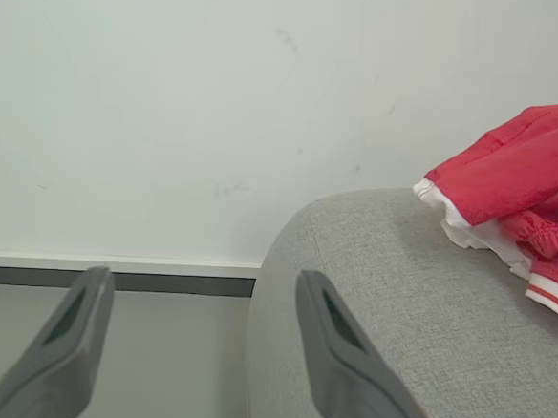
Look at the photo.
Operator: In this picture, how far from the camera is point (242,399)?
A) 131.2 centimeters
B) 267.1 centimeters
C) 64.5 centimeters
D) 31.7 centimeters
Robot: C)
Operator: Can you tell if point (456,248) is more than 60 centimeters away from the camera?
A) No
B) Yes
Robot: A)
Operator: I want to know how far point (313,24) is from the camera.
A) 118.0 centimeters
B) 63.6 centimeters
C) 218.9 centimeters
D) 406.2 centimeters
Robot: B)
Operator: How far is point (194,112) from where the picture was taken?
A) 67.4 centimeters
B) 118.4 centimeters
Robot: A)
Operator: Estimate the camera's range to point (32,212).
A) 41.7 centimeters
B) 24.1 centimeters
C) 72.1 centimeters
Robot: C)
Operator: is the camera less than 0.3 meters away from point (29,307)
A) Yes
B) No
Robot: B)
